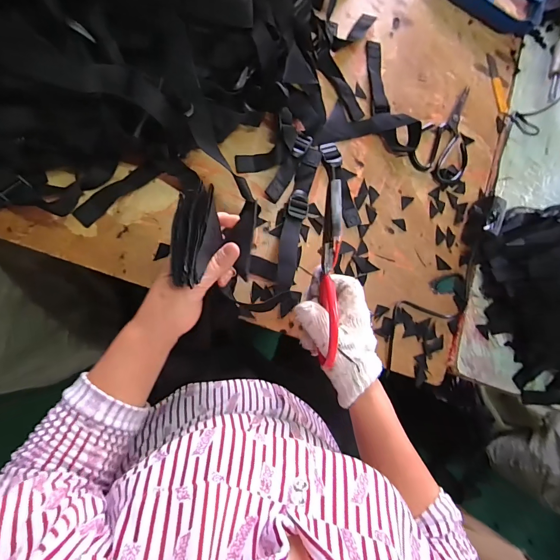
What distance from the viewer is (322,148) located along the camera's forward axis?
1.724 ft

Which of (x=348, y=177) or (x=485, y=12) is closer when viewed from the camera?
(x=348, y=177)

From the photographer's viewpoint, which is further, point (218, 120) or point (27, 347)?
point (27, 347)

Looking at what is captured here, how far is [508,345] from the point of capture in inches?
22.74

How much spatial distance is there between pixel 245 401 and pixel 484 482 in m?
1.314

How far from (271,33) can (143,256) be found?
0.311 meters

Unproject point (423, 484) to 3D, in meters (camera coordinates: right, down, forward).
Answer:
(0.154, 0.221, 0.374)

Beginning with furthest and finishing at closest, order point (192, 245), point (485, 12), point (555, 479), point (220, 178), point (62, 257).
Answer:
point (555, 479) → point (485, 12) → point (220, 178) → point (62, 257) → point (192, 245)

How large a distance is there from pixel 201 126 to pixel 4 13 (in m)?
0.192

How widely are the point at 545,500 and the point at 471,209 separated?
1286 mm

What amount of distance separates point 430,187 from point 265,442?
0.479 m

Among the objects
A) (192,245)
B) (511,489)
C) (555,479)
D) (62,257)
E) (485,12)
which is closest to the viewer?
(192,245)

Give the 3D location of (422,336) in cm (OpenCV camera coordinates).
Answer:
(22.5, 9.0, 54.7)

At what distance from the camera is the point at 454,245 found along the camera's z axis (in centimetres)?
57.7

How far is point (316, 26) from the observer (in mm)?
475

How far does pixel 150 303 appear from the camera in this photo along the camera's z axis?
0.338m

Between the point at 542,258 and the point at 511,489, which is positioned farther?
the point at 511,489

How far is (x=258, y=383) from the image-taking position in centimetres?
47.6

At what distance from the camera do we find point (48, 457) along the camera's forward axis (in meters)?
0.313

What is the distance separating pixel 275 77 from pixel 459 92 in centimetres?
36.2

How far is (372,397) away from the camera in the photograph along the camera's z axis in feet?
1.245

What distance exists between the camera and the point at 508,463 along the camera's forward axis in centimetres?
129.8

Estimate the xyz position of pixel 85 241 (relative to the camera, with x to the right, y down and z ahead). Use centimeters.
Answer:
(-24.4, -4.8, 43.4)
